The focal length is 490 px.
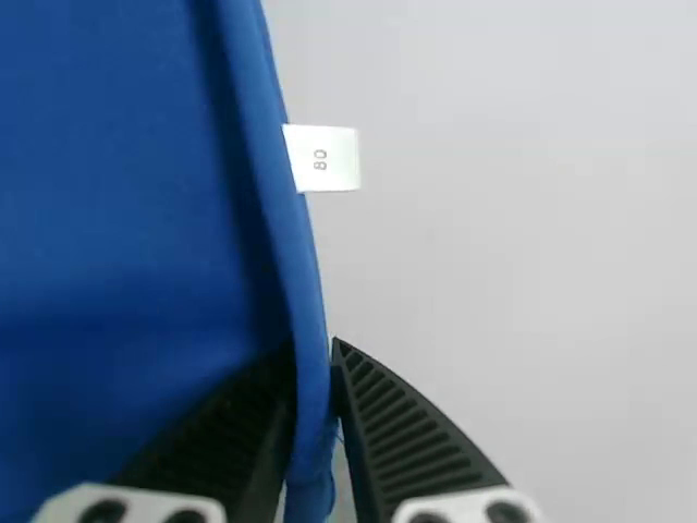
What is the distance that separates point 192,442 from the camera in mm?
90

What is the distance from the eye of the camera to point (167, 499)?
73mm

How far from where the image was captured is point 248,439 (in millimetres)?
92

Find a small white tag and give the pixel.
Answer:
(321,160)

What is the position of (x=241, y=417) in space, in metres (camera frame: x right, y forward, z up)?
(-0.024, 0.099, -0.031)

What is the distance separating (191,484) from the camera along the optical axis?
3.17 inches

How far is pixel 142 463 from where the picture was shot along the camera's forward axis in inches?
3.31

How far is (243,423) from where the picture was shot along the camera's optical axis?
0.317ft

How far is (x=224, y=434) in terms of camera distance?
9.3 cm

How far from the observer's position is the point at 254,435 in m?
0.094
